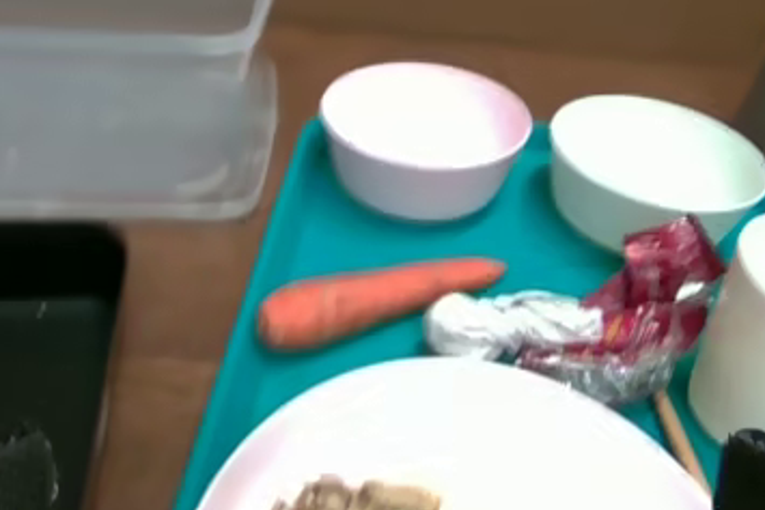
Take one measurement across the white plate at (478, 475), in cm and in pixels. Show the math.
Real span ≈ 16.5 cm
Opposite edges: (218, 475), (684, 475)
Apparent span = 684 − 218 = 466 px
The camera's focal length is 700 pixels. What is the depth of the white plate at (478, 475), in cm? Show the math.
Depth = focal length × real span ÷ apparent span = 700 × 16.5 ÷ 466 = 24.8 cm
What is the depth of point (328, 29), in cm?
60.0
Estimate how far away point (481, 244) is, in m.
0.38
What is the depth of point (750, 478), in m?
0.09
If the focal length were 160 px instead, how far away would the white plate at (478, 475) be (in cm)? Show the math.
Depth = focal length × real span ÷ apparent span = 160 × 16.5 ÷ 466 = 5.7 cm
